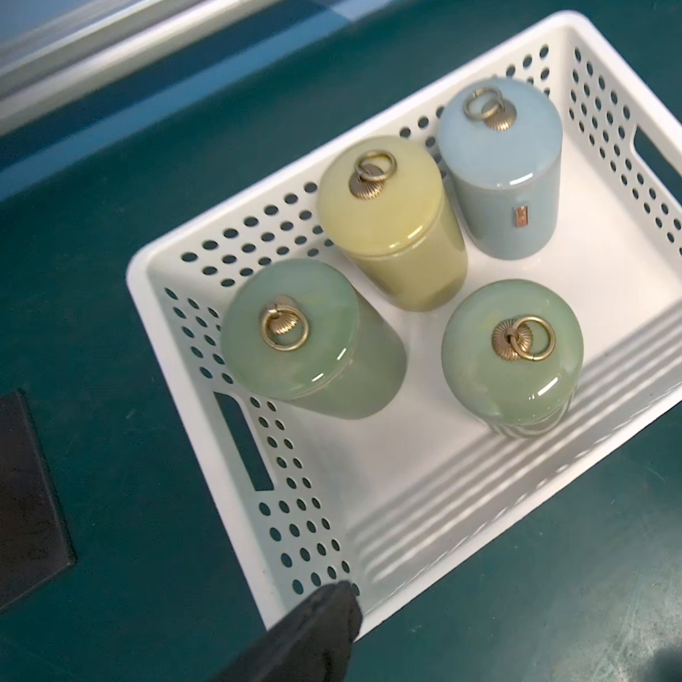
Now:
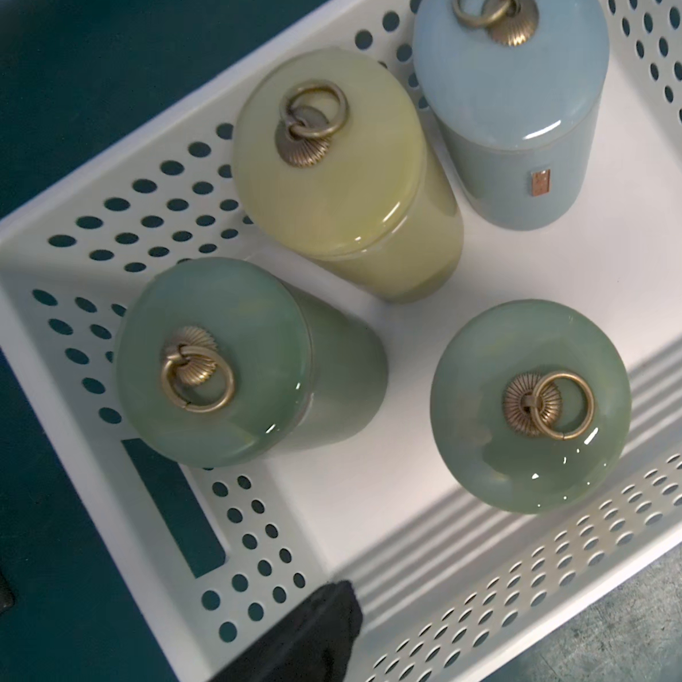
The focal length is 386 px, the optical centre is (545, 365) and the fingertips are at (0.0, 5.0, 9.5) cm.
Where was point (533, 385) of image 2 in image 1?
[511, 325]
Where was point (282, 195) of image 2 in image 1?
[349, 215]
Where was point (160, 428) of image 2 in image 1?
[252, 364]
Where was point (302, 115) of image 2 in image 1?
[367, 168]
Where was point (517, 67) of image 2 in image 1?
[503, 142]
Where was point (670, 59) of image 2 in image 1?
[611, 144]
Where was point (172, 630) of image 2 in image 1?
[238, 520]
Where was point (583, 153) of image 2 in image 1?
[552, 200]
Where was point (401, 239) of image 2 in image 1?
[421, 254]
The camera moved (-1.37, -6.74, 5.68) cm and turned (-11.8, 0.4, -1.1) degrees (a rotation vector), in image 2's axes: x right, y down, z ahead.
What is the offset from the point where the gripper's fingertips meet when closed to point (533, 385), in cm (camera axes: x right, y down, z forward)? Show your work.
Match in image 1: (511, 325)
Lens distortion: small
Corrected for the turn = (511, 325) rotated by (11.8, -0.4, 1.1) degrees = (508, 241)
Disparity in y = 241 - 385 = -144 px
Pixels from centre = 241 - 365 = -124 px
Depth = (focal length · move down - pixels from centre · move ahead) / disparity = (386 · (-6.74) - (-124) · 5.68) / (-144) = (-2601.64 - (-704.32)) / (-144) = -1897.32 / (-144) = 13.2 cm
Right of the camera = (x - centre x) · depth / focal length = (533 - 545) · 13.2 / 386 = -0.4 cm
Down from the camera = (y - centre y) · depth / focal length = (385 - 365) · 13.2 / 386 = 0.7 cm
From the fingertips = (right, down, depth) - fingertips = (-0.4, 0.7, 13.2) - (0.0, 5.0, 9.5) = (-0.4, -4.3, 3.7) cm
Between the fingers? no
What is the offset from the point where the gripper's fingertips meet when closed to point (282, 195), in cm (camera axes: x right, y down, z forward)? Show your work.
Match in image 1: (349, 215)
Lens distortion: small
Corrected for the turn = (349, 215) rotated by (11.8, -0.4, 1.1) degrees = (327, 109)
Disparity in y = 109 - 195 = -86 px
Pixels from centre = 109 - 365 = -256 px
Depth = (focal length · move down - pixels from centre · move ahead) / disparity = (386 · (-6.74) - (-256) · 5.68) / (-86) = (-2601.64 - (-1454.08)) / (-86) = -1147.56 / (-86) = 13.3 cm
Right of the camera ≈ -9.0 cm
Down from the camera ≈ -5.6 cm
From the fingertips = (right, down, depth) - fingertips = (-9.0, -5.6, 13.3) - (0.0, 5.0, 9.5) = (-9.0, -10.6, 3.8) cm
Between the fingers? no
